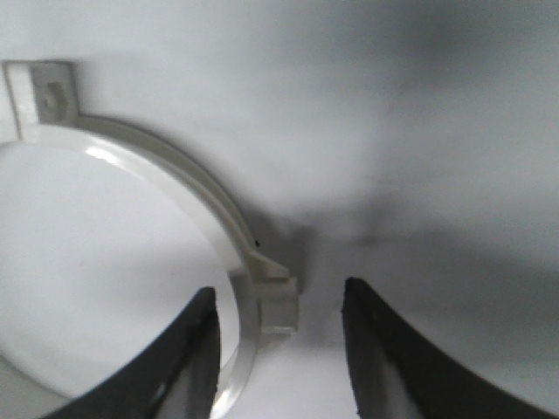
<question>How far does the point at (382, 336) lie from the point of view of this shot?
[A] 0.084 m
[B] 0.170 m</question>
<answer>A</answer>
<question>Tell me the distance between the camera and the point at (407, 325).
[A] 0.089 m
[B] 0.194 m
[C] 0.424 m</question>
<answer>A</answer>
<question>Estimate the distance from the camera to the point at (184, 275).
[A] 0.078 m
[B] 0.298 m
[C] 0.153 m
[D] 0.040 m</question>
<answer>C</answer>
